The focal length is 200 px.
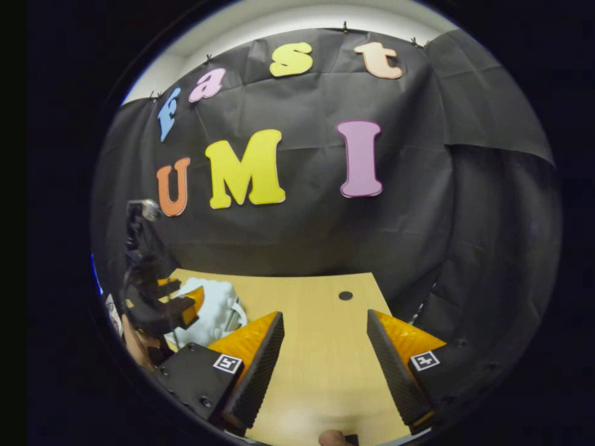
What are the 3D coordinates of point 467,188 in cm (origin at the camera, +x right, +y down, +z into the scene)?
(70.7, -17.9, 59.4)

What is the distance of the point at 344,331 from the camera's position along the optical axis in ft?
1.59

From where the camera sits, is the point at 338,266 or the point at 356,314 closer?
the point at 356,314

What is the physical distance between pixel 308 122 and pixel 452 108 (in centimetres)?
66.2

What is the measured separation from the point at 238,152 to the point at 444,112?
3.094 feet

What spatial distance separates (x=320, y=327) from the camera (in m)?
0.52

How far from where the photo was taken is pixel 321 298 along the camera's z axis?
65.8cm

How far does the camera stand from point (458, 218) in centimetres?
66.2

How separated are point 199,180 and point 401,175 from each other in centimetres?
86.0

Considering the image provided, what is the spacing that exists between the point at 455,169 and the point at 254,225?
0.92 m

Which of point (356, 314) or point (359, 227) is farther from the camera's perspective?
point (359, 227)

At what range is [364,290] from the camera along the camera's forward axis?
0.67m

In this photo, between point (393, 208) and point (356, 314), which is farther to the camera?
point (393, 208)

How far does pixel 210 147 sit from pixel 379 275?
0.97 m

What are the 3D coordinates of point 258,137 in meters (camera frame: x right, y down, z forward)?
(-0.160, -0.372, 0.692)

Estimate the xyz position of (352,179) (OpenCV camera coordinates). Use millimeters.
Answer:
(195, -176, 669)

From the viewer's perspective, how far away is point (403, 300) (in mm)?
831

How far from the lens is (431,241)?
2.395 ft

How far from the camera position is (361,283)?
28.30 inches

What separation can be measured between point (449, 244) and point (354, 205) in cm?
53.7

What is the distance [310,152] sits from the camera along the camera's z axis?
2.204ft

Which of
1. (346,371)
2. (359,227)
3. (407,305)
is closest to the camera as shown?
(346,371)

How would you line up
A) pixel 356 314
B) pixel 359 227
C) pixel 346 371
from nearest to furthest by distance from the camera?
1. pixel 346 371
2. pixel 356 314
3. pixel 359 227
